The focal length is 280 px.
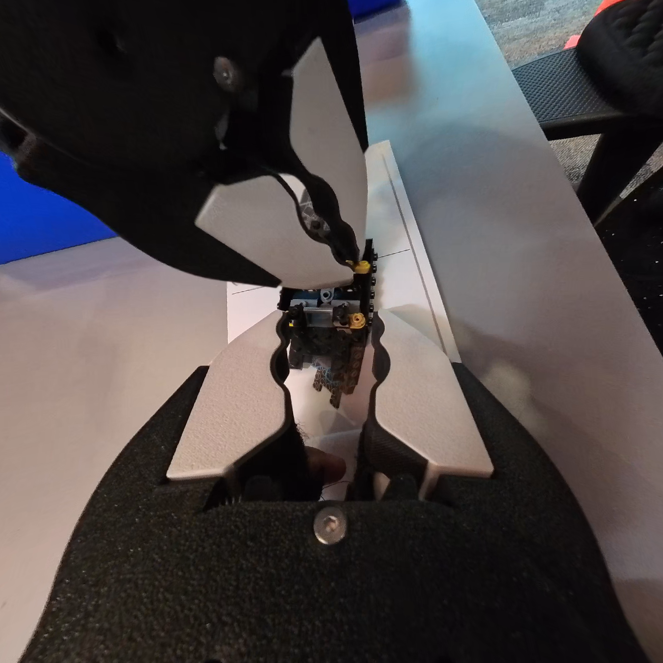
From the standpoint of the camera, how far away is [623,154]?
280 mm

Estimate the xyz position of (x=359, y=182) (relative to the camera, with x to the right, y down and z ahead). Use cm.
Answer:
(1.2, -6.3, 11.7)

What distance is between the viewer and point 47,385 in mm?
192

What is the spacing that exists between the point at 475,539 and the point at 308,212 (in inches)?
6.93

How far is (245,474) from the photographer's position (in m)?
0.065

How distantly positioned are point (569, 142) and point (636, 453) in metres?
1.307

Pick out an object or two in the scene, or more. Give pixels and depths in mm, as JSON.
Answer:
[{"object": "black chair", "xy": [574, 89], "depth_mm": 228}, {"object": "blue bin", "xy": [39, 201], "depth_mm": 185}, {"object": "white instruction sheet", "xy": [394, 215], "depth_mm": 178}, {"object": "white table", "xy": [89, 358], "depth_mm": 192}]

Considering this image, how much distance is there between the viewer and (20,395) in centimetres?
19.3

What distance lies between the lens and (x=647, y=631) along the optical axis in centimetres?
9.8

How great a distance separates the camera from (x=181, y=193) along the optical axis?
73mm

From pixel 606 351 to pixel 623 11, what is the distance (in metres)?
0.296

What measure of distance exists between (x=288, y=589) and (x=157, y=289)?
211 mm

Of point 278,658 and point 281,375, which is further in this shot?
point 281,375

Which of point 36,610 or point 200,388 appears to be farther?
point 36,610

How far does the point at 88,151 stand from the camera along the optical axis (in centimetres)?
5.6

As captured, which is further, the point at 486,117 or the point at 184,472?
the point at 486,117

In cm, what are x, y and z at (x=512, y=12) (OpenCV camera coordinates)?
(81.7, -143.6, 125.2)

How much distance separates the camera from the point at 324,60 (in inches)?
3.29
